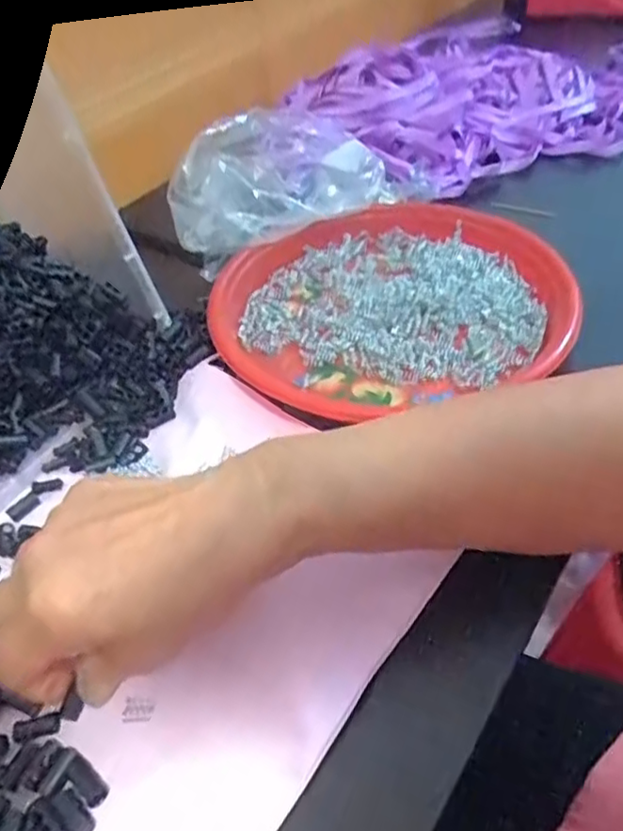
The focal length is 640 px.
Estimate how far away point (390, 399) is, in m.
0.425
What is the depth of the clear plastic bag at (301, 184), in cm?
51.2
